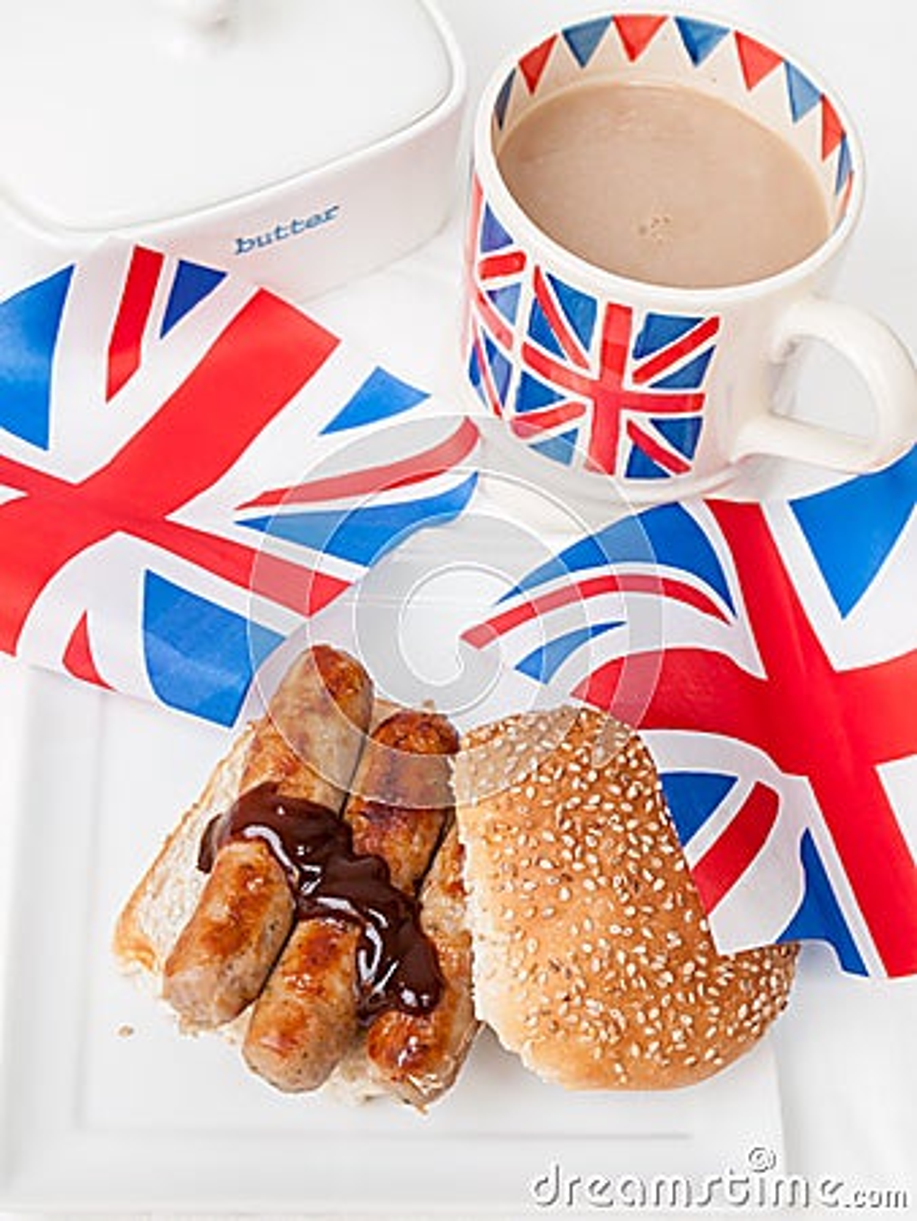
(1) How long is the sesame seed bun from one end to the other (mm)? Roughly is fine. Say it as you would aloud.
Solution: ninety-eight millimetres
(2) Quick one: depth of the sesame seed bun (mm)? Roughly is fine. Say it as you would aloud.
Solution: seven hundred thirty-four millimetres
(3) What's the span of the browned sausage seen at x=248, y=864 along its longest direction (mm)? Roughly is fine. Say it as you would aloud.
Solution: ninety-five millimetres
(4) what's the real distance the sesame seed bun seen at x=598, y=913 to the browned sausage seen at x=248, y=864
In mm, please. Roughly is fine. Say it as you would aloud.
Solution: eighty-four millimetres
(5) Tell me how long the milky tea in mug seen at x=663, y=185 is, end to end. In mm, please. Roughly is fine. Say it as you would aloud.
Solution: eighty-five millimetres
